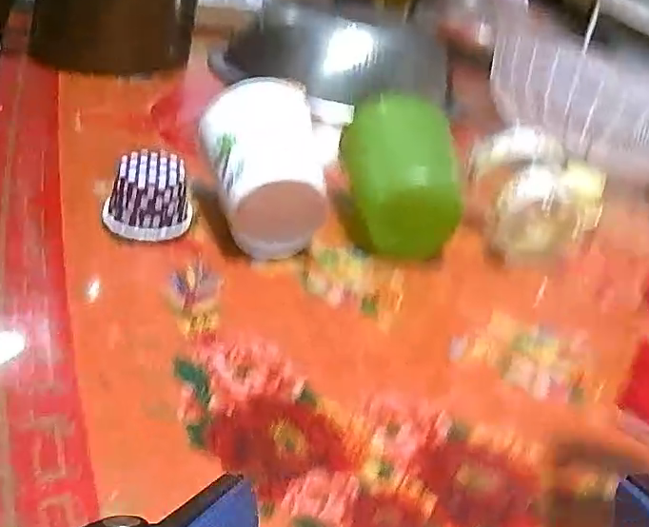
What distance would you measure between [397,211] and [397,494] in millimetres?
170

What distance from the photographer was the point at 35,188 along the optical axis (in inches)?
15.16

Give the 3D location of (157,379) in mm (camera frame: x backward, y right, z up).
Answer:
(-280, -69, -46)

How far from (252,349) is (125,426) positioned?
0.241 feet

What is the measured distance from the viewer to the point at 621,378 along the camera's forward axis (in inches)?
13.76

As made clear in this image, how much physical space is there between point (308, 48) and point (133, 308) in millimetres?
351

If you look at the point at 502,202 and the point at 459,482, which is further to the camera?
the point at 502,202

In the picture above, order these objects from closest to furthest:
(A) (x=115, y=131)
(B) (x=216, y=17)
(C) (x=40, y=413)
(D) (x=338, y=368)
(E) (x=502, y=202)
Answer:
(C) (x=40, y=413), (D) (x=338, y=368), (E) (x=502, y=202), (A) (x=115, y=131), (B) (x=216, y=17)

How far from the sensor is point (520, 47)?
1.881ft

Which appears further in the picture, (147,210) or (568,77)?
(568,77)

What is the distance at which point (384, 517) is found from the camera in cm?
24.3

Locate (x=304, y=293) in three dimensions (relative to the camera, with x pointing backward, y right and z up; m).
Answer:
(-0.353, -0.010, -0.015)

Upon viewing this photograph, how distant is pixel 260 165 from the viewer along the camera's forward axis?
0.347m

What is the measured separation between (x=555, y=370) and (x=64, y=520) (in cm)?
24.5

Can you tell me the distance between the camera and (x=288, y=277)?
36.4cm

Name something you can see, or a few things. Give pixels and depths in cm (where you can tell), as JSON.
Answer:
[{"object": "green cup", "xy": [401, 182], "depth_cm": 37.4}, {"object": "clear jar", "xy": [539, 201]}, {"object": "white paper cup", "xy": [263, 172], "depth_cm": 34.5}, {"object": "steel colander", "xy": [339, 48], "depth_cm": 59.1}, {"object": "clear bowl", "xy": [586, 96]}, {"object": "red flowered tablecloth", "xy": [339, 410], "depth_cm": 28.7}]

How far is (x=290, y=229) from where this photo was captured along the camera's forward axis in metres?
0.365

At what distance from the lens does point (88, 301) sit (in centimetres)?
31.1
